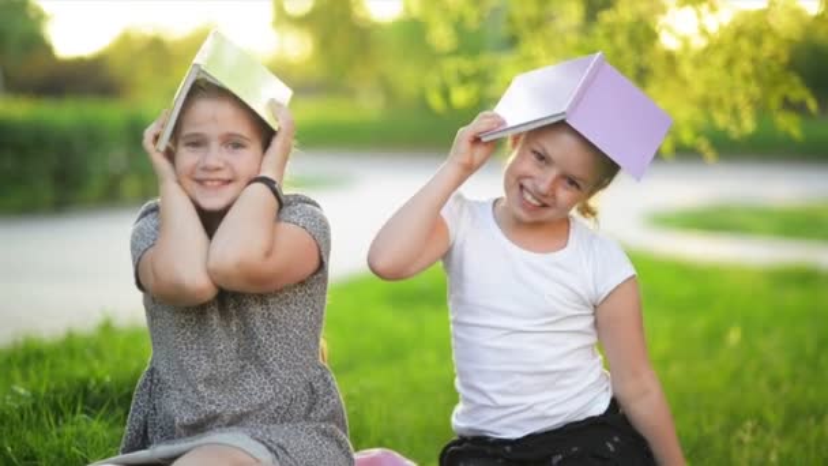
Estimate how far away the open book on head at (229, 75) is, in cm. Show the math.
Opposite edges: (224, 33), (162, 151)
Real size: about 31.7 cm
Size in the image = sqrt((224 - 162)^2 + (151 - 33)^2) = 133 px
Focal length: about 1030 px
Distance from the camera = focal length * real size / size in the image = 1030 * 31.7 / 133 = 245.5 cm
